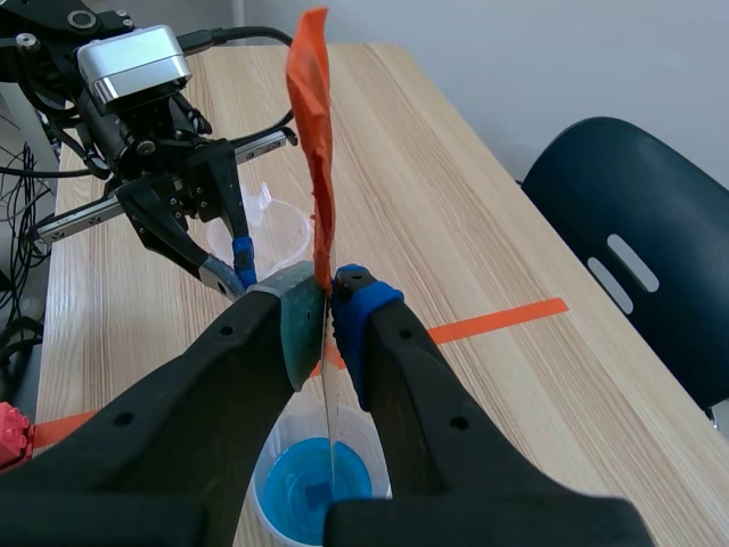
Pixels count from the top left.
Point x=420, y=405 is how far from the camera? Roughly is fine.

Maybe 7 centimeters.

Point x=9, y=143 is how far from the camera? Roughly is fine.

Maybe 121 centimeters.

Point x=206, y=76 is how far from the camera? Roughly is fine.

Maybe 74 centimeters.

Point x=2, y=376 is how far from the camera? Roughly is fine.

Maybe 60 centimeters.

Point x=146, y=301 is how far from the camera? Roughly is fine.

Maybe 45 centimeters.

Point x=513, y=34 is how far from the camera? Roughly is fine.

Maybe 99 centimeters.

